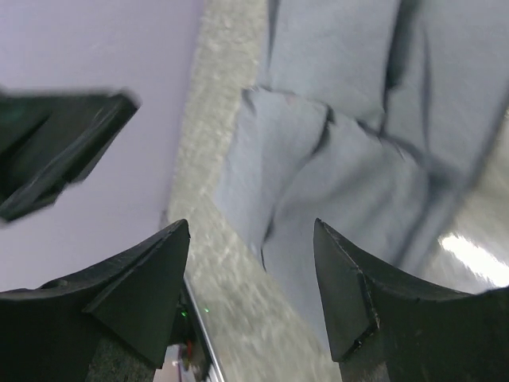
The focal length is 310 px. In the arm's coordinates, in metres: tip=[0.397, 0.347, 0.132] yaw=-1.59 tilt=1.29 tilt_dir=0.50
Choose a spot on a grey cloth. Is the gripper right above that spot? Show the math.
Grey cloth: at (371, 111)
Going straight down, the gripper lands at: (387, 227)
Offset right in the picture ≈ -0.020 m
Offset up in the picture ≈ 0.086 m
Picture right, in the arm's axes = (cos(yaw), sin(yaw)) = (cos(-1.59), sin(-1.59)) = (-0.019, -1.000)
Picture up, in the arm's axes = (-sin(yaw), cos(yaw)) = (1.000, -0.019)
Move = offset right · picture right + offset up · picture up = -0.020 · (-0.019, -1.000) + 0.086 · (1.000, -0.019) = (0.086, 0.018) m
New position = tip + move = (0.397, 0.347) + (0.086, 0.018) = (0.483, 0.365) m
Length of the move = √(0.086² + 0.018²) = 0.088 m
Lined up (within 0.02 m)? 0.088 ≥ 0.02, so no
